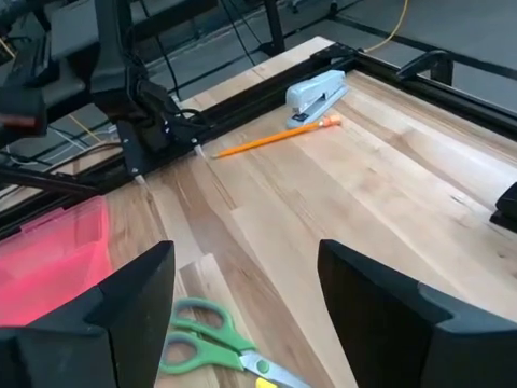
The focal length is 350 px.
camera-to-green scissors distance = 31.9 centimeters
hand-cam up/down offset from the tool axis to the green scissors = Down 19.4 centimeters
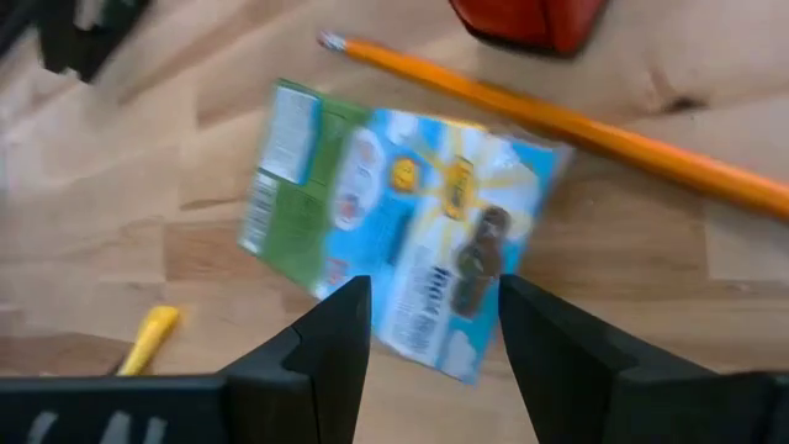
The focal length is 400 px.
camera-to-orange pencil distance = 10.0 centimeters
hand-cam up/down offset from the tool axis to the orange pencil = Up 3.0 centimeters
